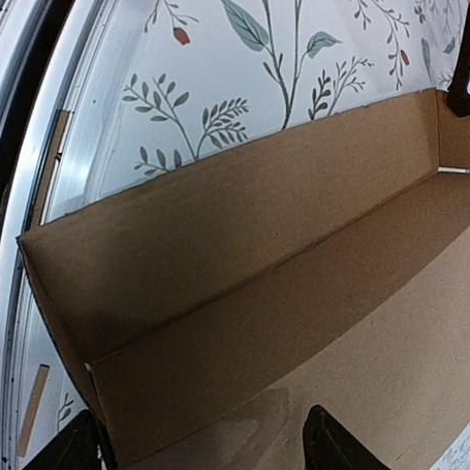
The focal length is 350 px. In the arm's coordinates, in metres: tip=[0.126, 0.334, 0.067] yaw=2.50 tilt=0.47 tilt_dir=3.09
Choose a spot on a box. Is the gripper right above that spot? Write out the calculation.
Box: pixel (292, 273)
Where the gripper would land: (201, 428)
Error right in the picture ~ 0.059 m
Error up in the picture ~ 0.031 m
Picture right, in the arm's axes = (cos(yaw), sin(yaw)) = (cos(2.50), sin(2.50)) = (-0.801, 0.598)
Picture up, in the arm's axes = (-sin(yaw), cos(yaw)) = (-0.598, -0.801)
Move = error right * picture right + error up * picture up = 0.059 * (-0.801, 0.598) + 0.031 * (-0.598, -0.801) = (-0.066, 0.010) m
Target = tip + move = (0.126, 0.334) + (-0.066, 0.010) = (0.060, 0.344) m
Distance to move = sqrt((-0.066)**2 + 0.010**2) = 0.067 m
Lined up (within 0.02 m)? 0.067 >= 0.02, so no
